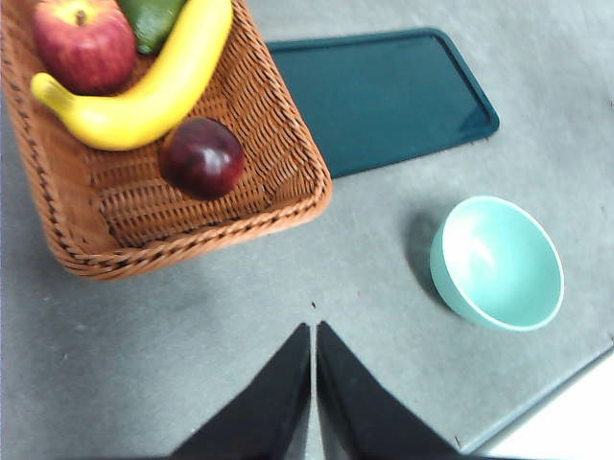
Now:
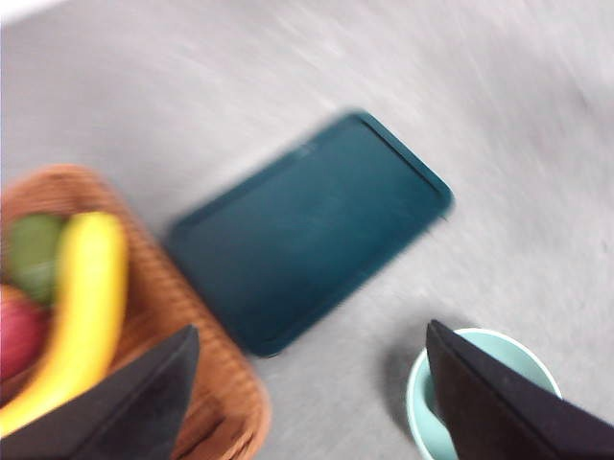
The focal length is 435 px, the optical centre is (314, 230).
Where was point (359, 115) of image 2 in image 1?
[440, 35]
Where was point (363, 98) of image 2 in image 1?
[444, 26]
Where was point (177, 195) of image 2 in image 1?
[269, 26]
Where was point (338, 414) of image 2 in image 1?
[365, 242]
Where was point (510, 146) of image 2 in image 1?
[550, 110]
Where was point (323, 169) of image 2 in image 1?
[399, 61]
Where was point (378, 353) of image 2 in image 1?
[409, 212]
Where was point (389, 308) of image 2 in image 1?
[426, 184]
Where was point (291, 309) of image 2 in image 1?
[347, 150]
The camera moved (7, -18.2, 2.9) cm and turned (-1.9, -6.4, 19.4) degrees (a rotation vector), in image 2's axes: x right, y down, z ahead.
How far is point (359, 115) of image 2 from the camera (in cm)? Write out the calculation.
Same point in image 1: (440, 35)
Lens distortion: small
Corrected for the turn = (440, 35) rotated by (1.9, 6.4, -19.4) degrees = (417, -30)
Parallax in y = -30 - 115 = -145 px
Pixels from centre = -30 - 230 = -260 px
Depth = (focal length · move down - pixels from centre · move ahead) / parallax = (435 · (-18.2) - (-260) · 2.9) / (-145) = (-7917 - (-754)) / (-145) = -7163 / (-145) = 49.4 cm
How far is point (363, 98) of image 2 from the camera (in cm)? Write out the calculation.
Same point in image 1: (444, 26)
Lens distortion: small
Corrected for the turn = (444, 26) rotated by (1.9, 6.4, -19.4) degrees = (418, -40)
Parallax in y = -40 - 98 = -138 px
Pixels from centre = -40 - 230 = -270 px
Depth = (focal length · move down - pixels from centre · move ahead) / parallax = (435 · (-18.2) - (-270) · 2.9) / (-138) = (-7917 - (-783)) / (-138) = -7134 / (-138) = 51.7 cm
